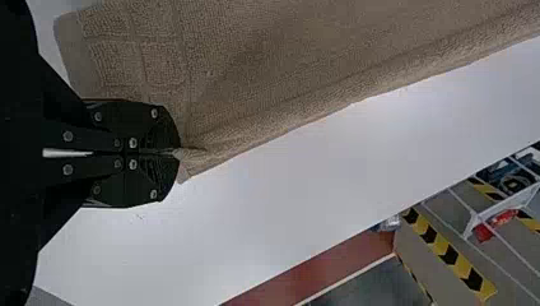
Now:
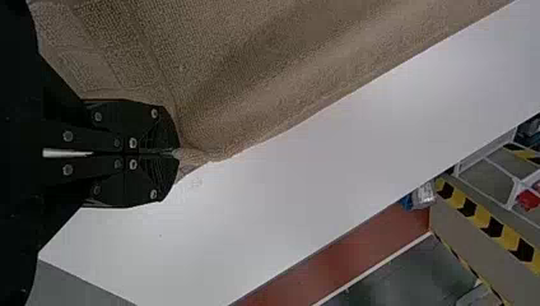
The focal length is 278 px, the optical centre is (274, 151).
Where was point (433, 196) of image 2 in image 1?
[399, 221]
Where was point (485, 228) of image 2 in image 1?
[443, 255]
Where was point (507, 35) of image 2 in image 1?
[462, 104]
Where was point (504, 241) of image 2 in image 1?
[458, 269]
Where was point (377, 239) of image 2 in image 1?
[343, 256]
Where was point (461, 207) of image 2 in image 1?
[423, 233]
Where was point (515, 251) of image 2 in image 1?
[466, 280]
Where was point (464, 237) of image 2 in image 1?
[423, 262]
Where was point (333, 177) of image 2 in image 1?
[300, 213]
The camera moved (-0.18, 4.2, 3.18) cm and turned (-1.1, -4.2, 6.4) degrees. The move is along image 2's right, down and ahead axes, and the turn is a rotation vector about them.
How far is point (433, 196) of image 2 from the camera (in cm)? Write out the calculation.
In image 1: (399, 221)
Lens distortion: small
Without the rotation = (399, 221) rotated by (1.1, 4.2, -6.4) degrees = (431, 202)
Parallax in y = 202 - 196 = 6 px, too small to triangulate
Estimated depth ≈ 202.3 cm
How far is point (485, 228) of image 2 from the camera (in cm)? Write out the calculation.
In image 1: (443, 255)
Lens distortion: small
Without the rotation = (443, 255) rotated by (1.1, 4.2, -6.4) degrees = (482, 233)
Parallax in y = 233 - 228 = 5 px, too small to triangulate
Estimated depth ≈ 186.3 cm
